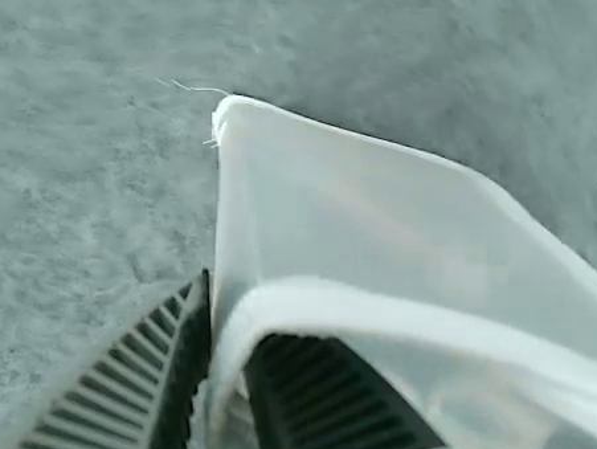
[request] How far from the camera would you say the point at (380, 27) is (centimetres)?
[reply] 33.9
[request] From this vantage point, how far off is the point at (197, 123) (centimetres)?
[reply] 30.6
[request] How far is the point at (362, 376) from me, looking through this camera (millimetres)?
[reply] 99
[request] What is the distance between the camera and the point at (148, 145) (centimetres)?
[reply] 29.8
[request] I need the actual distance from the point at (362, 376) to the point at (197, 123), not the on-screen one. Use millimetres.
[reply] 229
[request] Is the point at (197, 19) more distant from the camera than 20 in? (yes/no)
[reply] no
